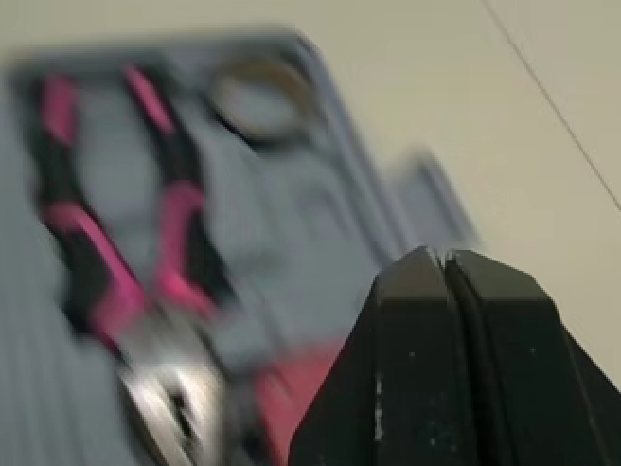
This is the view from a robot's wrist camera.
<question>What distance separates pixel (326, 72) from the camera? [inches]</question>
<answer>Around 11.7 inches.</answer>
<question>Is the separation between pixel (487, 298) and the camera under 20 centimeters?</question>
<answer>Yes.</answer>
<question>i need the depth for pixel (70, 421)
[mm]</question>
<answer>Around 210 millimeters.</answer>
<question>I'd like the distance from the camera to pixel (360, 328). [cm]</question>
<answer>Around 7.5 centimeters.</answer>
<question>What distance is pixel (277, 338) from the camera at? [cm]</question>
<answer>Around 24.0 centimeters.</answer>
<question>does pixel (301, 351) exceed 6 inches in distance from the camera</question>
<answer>Yes.</answer>
